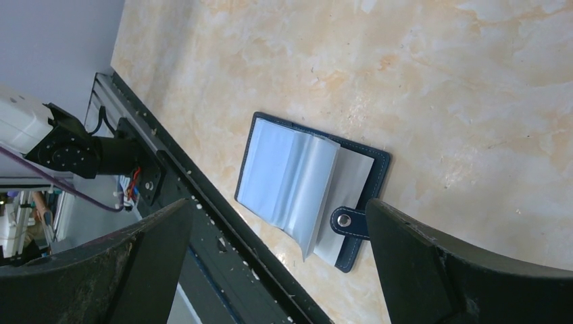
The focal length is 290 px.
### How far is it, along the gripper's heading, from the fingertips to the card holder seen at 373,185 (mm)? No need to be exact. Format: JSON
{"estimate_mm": 52}

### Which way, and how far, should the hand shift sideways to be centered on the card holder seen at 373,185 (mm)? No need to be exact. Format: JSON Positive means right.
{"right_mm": 71}

